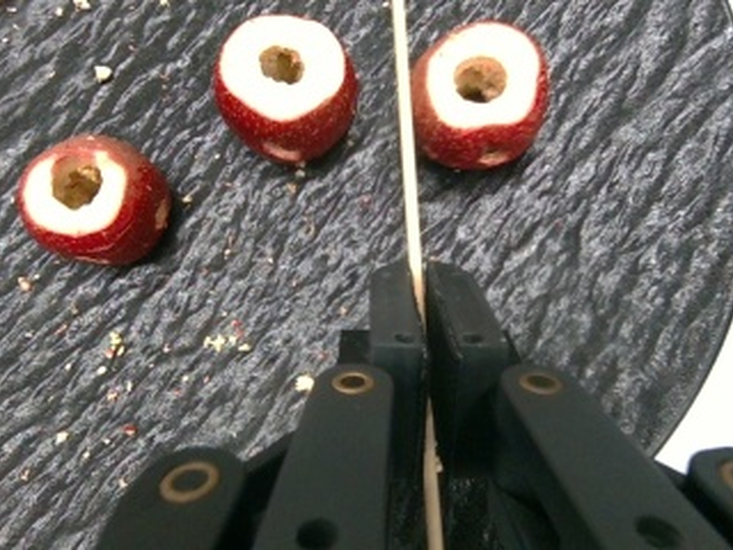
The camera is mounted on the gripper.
In terms of distance from the camera, does the spot at [413, 292] exceed the wooden skewer @ [406, 138]? Write 1 for yes and 0 for no.
=> 0
In terms of distance from the camera, does the spot at [143, 498] exceed the spot at [660, 248]? Write 1 for yes and 0 for no.
=> 0
In terms of distance from the camera, does the spot at [626, 381] exceed the spot at [191, 168]? Write 1 for yes and 0 for no.
=> 0
In terms of distance from the camera, does the dark plate @ [589, 241] exceed the spot at [360, 395]? Write 1 for yes and 0 for no.
=> 1
